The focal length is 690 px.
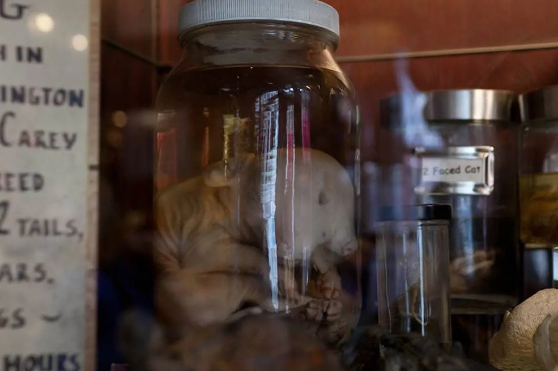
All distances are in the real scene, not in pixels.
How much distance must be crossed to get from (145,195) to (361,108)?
351 mm

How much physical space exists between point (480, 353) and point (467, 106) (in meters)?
0.30

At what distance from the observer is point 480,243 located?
777 mm

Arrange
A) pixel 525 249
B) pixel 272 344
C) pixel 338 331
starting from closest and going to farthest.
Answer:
pixel 272 344, pixel 338 331, pixel 525 249

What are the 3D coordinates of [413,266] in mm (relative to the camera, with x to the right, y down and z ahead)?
(120, 72, 613)

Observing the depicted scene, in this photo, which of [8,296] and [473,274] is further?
[473,274]

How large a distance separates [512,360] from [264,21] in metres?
0.34

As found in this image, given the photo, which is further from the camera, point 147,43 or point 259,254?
point 147,43

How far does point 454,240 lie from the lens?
0.77 metres

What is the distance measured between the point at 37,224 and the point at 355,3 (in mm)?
552

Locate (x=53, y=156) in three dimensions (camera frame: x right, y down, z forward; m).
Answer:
(-0.13, -0.02, 0.39)

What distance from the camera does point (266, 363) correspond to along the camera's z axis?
357 millimetres

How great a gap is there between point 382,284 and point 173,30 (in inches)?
14.9

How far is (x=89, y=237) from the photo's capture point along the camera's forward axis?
40 centimetres

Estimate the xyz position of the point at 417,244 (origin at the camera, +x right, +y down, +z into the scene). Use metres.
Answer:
(0.12, 0.05, 0.62)

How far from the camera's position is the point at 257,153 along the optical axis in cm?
57

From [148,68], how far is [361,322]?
369 millimetres

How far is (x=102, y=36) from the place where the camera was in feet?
1.91

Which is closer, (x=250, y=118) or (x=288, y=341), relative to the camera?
(x=288, y=341)

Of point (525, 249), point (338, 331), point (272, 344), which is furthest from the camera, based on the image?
point (525, 249)

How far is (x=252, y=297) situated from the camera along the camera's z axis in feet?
1.71

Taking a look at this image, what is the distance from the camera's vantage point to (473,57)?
0.87 m

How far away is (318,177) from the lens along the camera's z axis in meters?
0.56
